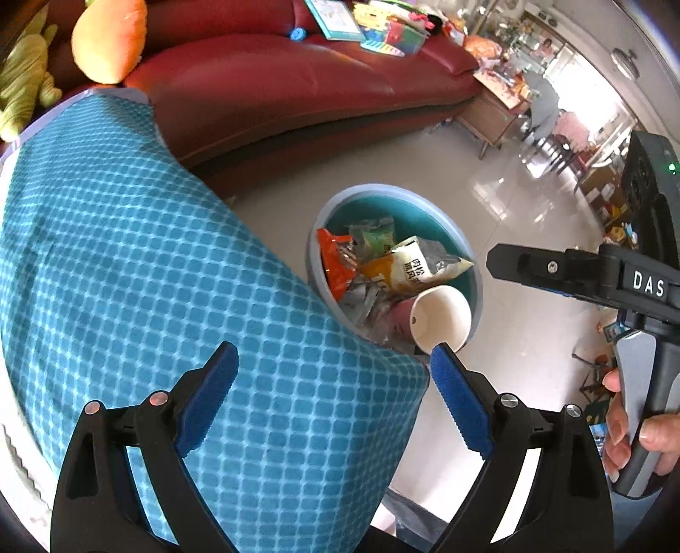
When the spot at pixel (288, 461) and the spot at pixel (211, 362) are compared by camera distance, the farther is the spot at pixel (288, 461).
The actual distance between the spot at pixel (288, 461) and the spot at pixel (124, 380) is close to 0.110 m.
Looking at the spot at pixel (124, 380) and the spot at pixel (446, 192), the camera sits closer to the spot at pixel (124, 380).
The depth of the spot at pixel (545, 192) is 1.808 m.
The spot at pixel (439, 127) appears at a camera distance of 1.475 m.
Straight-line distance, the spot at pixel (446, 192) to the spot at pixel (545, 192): 1.704 m.
